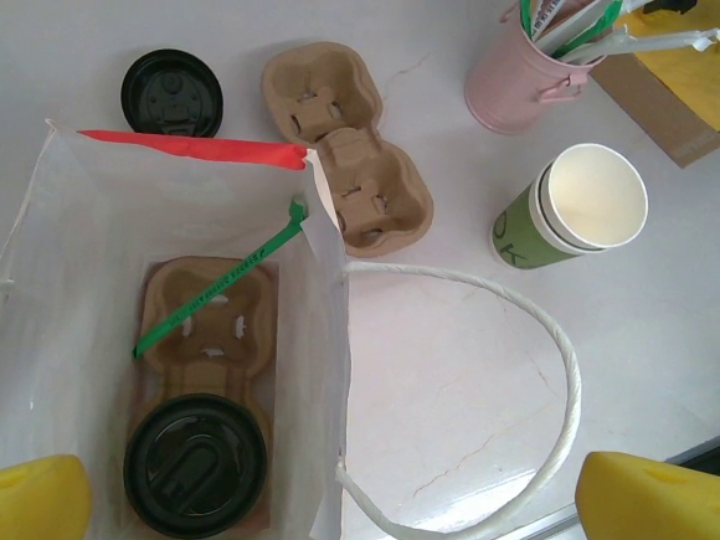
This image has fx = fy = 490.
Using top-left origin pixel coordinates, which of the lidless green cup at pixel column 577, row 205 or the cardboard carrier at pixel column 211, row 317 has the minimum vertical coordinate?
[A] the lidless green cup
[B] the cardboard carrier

A

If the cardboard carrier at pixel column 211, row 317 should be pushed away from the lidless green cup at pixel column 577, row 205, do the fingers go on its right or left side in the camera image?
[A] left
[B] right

B

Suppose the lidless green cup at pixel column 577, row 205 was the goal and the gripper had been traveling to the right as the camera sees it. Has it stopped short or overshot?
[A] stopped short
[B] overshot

A

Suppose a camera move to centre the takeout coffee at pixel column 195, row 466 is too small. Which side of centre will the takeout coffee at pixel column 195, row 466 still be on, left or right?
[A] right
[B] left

B

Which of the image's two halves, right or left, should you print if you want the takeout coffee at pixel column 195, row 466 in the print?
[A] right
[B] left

B

